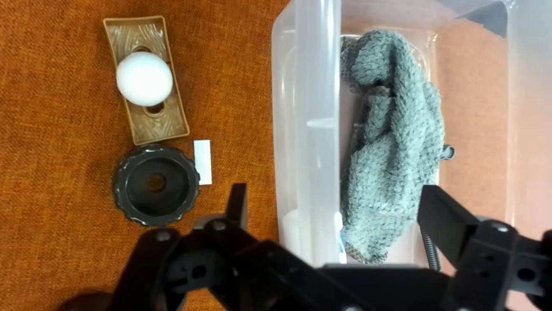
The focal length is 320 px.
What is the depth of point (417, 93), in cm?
24.8
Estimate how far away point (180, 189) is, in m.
0.242
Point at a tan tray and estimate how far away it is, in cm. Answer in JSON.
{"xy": [136, 33], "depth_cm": 23.2}
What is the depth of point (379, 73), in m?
0.257
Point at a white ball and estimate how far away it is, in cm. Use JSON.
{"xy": [144, 76], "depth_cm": 20.8}
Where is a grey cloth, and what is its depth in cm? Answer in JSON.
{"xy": [399, 131], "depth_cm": 25.0}
